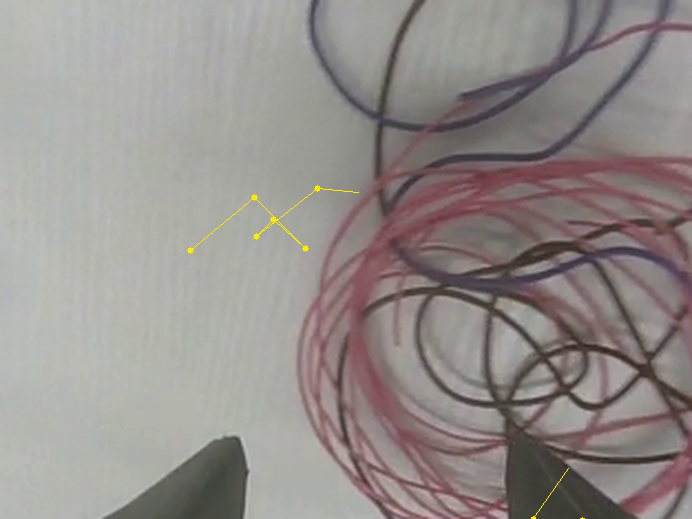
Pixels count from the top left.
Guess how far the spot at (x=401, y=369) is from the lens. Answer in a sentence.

The camera's distance to the spot at (x=401, y=369) comes out to 240 millimeters.

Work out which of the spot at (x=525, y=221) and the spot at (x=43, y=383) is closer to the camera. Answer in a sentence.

Between the spot at (x=525, y=221) and the spot at (x=43, y=383), the one closer to the camera is the spot at (x=525, y=221).

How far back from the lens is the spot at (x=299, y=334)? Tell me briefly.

The spot at (x=299, y=334) is at a depth of 245 millimeters.

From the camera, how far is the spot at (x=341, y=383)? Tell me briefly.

The spot at (x=341, y=383) is at a depth of 245 millimeters.

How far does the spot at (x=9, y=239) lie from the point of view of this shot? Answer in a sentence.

Along the camera's viewing axis, the spot at (x=9, y=239) is 260 millimeters out.

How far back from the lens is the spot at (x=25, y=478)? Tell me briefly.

The spot at (x=25, y=478) sits 280 millimeters from the camera.

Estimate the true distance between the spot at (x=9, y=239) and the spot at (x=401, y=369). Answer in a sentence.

From the spot at (x=9, y=239) to the spot at (x=401, y=369) it is 122 millimeters.

